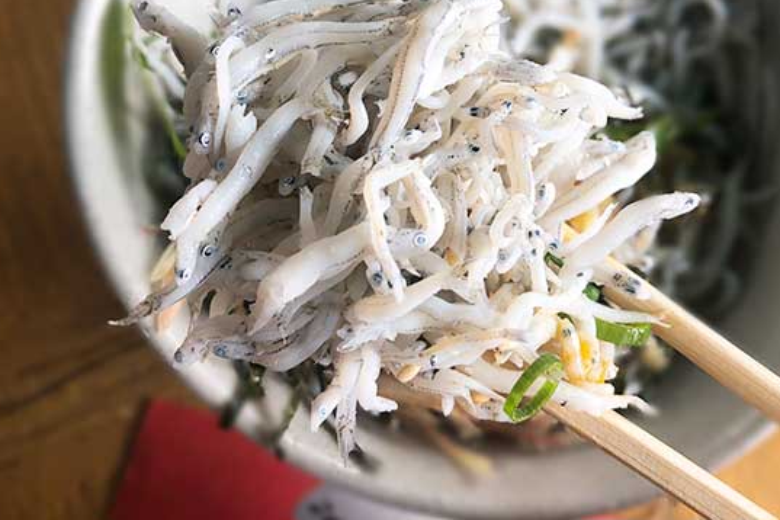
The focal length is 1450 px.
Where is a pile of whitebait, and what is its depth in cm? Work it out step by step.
Pixel: (400, 206)
Opposite edges: (134, 10), (652, 320)
Apparent span = √((652 − 134)² + (320 − 10)²) = 604 px
Real span ≈ 7.0 cm
Depth = focal length × real span / apparent span = 1450 × 7.0 / 604 = 16.8 cm
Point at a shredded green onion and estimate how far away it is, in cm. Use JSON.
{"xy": [525, 385], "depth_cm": 16.9}
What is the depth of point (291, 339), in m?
0.168
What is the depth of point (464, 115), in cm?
16.9
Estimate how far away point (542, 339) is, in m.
0.168
